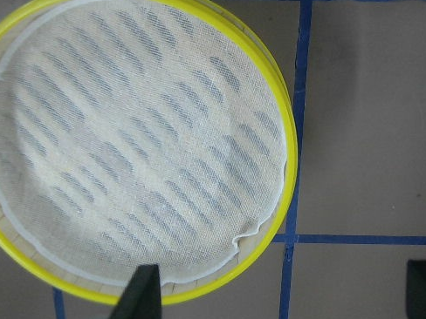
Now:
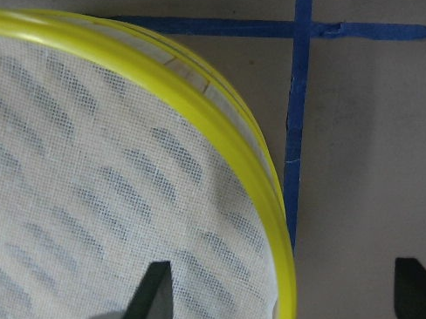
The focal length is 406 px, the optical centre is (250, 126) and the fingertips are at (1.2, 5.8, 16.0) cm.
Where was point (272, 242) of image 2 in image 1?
[285, 124]
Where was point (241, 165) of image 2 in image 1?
[267, 75]
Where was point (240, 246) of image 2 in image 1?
[263, 132]
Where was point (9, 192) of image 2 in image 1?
[122, 97]
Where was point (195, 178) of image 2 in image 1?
[235, 88]
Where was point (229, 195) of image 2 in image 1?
[257, 99]
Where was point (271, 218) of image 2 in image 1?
[285, 110]
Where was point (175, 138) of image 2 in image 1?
[223, 62]
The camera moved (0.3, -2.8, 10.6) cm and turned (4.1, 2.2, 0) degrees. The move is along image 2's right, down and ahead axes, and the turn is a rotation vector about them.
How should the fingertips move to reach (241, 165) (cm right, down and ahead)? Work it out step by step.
Match in image 1: (267, 75)
Lens distortion: small
Corrected for the turn = (267, 75) rotated by (-4.1, -2.2, 0) degrees = (251, 104)
Parallax in y = 104 - 165 = -61 px
Pixels from centre = 104 - 126 = -22 px
Depth = (focal length * move down - pixels from centre * move ahead) / parallax = (406 * (-2.8) - (-22) * 10.6) / (-61) = (-1136.8 - (-233.2)) / (-61) = -903.6 / (-61) = 14.8 cm
Right of the camera = (x - centre x) * depth / focal length = (241 - 250) * 14.8 / 406 = -0.3 cm
Down from the camera = (y - centre y) * depth / focal length = (165 - 126) * 14.8 / 406 = 1.4 cm
Offset = (right, down, depth) - fingertips = (-0.3, 1.4, 14.8) - (1.2, 5.8, 16.0) = (-1.5, -4.4, -1.2) cm
Between the fingers? no
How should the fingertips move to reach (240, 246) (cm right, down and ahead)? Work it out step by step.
Match in image 1: (263, 132)
Lens distortion: small
Corrected for the turn = (263, 132) rotated by (-4.1, -2.2, 0) degrees = (247, 161)
Parallax in y = 161 - 246 = -85 px
Pixels from centre = 161 - 126 = 35 px
Depth = (focal length * move down - pixels from centre * move ahead) / parallax = (406 * (-2.8) - 35 * 10.6) / (-85) = (-1136.8 - 371) / (-85) = -1507.8 / (-85) = 17.7 cm
Right of the camera = (x - centre x) * depth / focal length = (240 - 250) * 17.7 / 406 = -0.4 cm
Down from the camera = (y - centre y) * depth / focal length = (246 - 126) * 17.7 / 406 = 5.2 cm
Offset = (right, down, depth) - fingertips = (-0.4, 5.2, 17.7) - (1.2, 5.8, 16.0) = (-1.6, -0.6, 1.7) cm
Between the fingers? no
